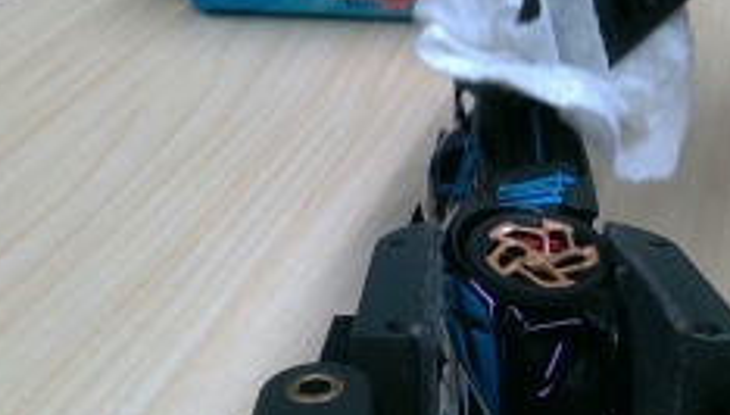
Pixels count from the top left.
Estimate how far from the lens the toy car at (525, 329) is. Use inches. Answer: 3.0 in
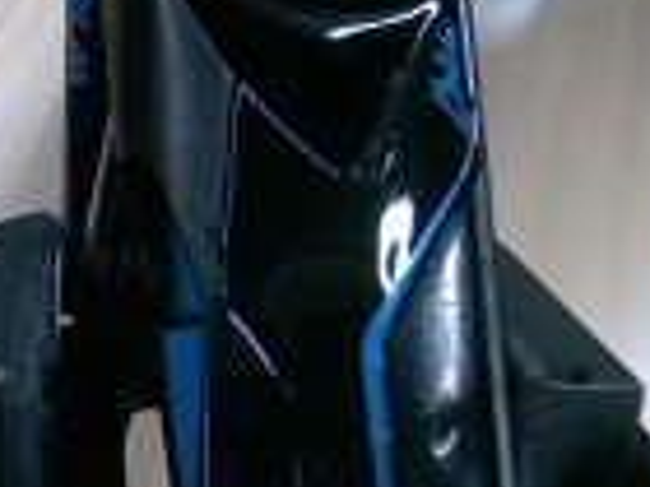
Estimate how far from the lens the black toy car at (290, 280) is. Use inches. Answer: 3.0 in
